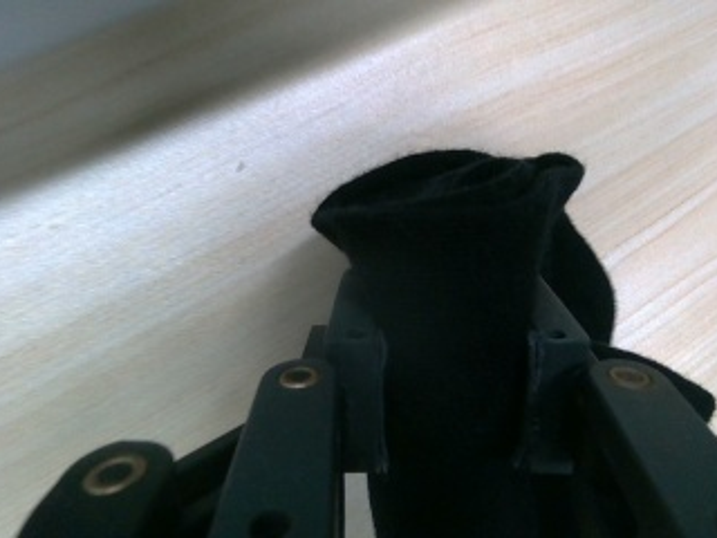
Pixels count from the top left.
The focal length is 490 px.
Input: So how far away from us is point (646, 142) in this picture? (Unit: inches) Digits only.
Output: 6.1
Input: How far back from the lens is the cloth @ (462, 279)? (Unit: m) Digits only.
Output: 0.082
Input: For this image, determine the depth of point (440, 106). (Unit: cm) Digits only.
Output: 13.8
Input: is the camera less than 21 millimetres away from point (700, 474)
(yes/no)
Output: No
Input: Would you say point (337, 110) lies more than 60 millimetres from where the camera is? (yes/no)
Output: Yes
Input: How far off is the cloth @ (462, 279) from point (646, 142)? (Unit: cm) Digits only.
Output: 11.7
